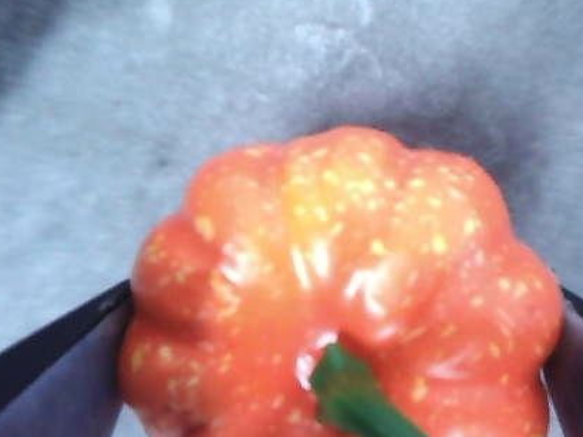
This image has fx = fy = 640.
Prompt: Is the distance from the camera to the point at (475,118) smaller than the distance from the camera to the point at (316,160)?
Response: no

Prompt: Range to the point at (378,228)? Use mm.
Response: 97

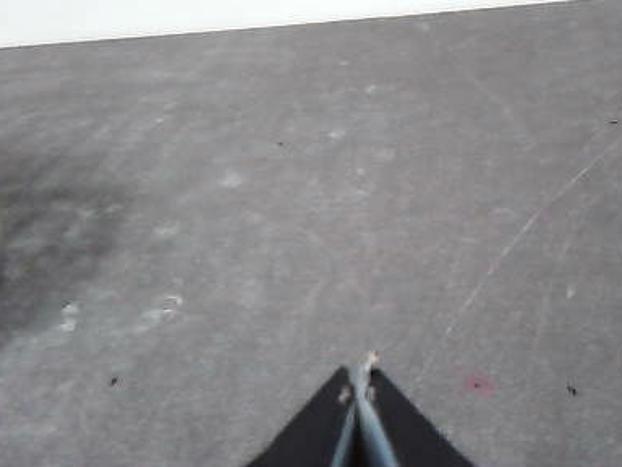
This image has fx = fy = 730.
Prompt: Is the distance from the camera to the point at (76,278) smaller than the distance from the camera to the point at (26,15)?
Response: yes

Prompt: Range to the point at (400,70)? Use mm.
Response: 604

